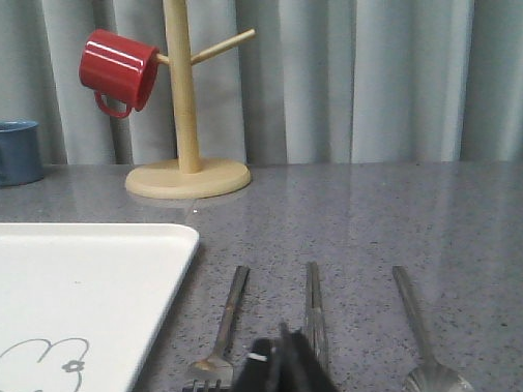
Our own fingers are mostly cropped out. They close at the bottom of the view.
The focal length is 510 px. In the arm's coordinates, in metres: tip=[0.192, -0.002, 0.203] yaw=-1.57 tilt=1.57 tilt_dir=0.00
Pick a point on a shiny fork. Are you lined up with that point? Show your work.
Shiny fork: at (207, 380)
Going straight down, the gripper lands: below the image
Gap right in the image ≈ -0.045 m
Gap up in the image ≈ 0.121 m
Image right, in the arm's axes = (cos(yaw), sin(yaw)) = (cos(-1.57), sin(-1.57)) = (0.001, -1.000)
Image up, in the arm's axes = (-sin(yaw), cos(yaw)) = (1.000, 0.001)
Move = gap right × image right + gap up × image up = -0.045 × (0.001, -1.000) + 0.121 × (1.000, 0.001) = (0.121, 0.045) m
Target = tip + move = (0.192, -0.002) + (0.121, 0.045) = (0.313, 0.043) m
Distance to move = √(0.121² + 0.045²) = 0.129 m
Lined up (within 0.02 m)? 0.129 ≥ 0.02, so no
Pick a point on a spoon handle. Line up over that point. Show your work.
Spoon handle: at (422, 335)
Going straight down, the gripper lands: below the image
Gap right in the image ≈ 0.075 m
Gap up in the image ≈ 0.161 m
Image right, in the arm's axes = (cos(yaw), sin(yaw)) = (cos(-1.57), sin(-1.57)) = (0.001, -1.000)
Image up, in the arm's axes = (-sin(yaw), cos(yaw)) = (1.000, 0.001)
Move = gap right × image right + gap up × image up = 0.075 × (0.001, -1.000) + 0.161 × (1.000, 0.001) = (0.161, -0.075) m
Target = tip + move = (0.192, -0.002) + (0.161, -0.075) = (0.353, -0.077) m
Distance to move = √(0.161² + (-0.075)²) = 0.178 m
Lined up already (within 0.02 m)? 0.178 ≥ 0.02, so no
